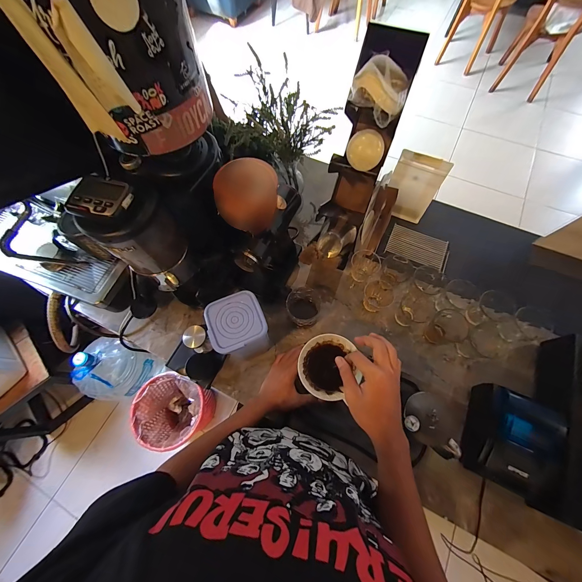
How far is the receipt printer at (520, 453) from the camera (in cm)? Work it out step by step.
Edge pixels: (466, 415), (562, 469)
True span ≈ 22.2 cm
Span in the image = √((562 - 466)² + (469 - 415)²) = 110 px
Focal length ≈ 260 px
Distance from the camera = focal length · true span / span in the image = 260 · 22.2 / 110 = 52.5 cm
